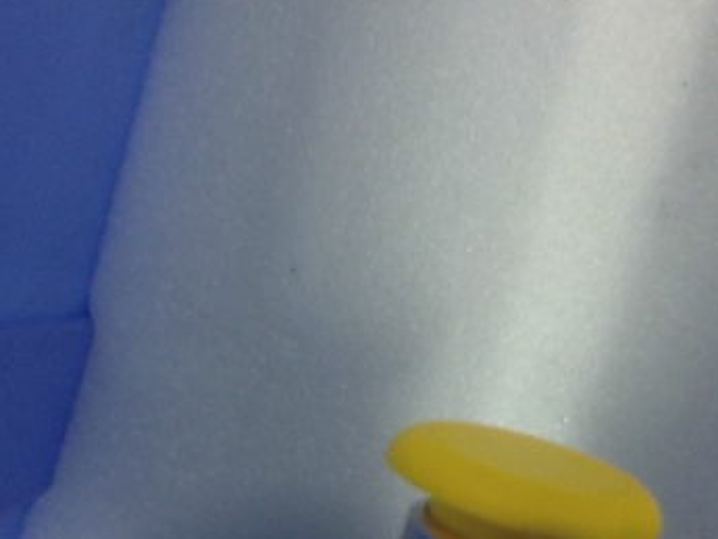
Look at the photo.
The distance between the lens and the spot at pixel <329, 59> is 7.5 in.
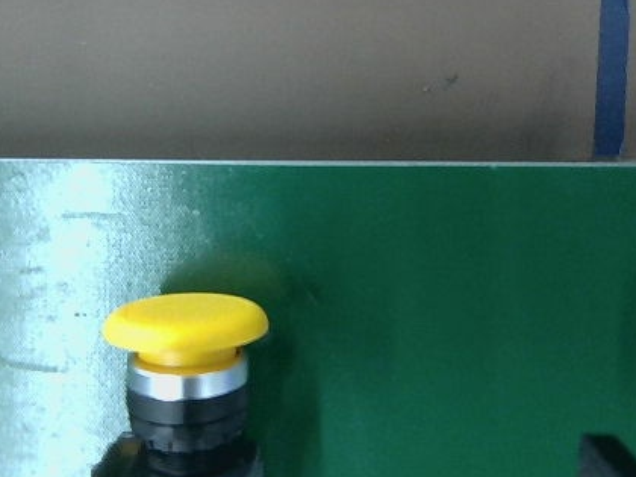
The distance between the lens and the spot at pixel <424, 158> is 10.0 in.
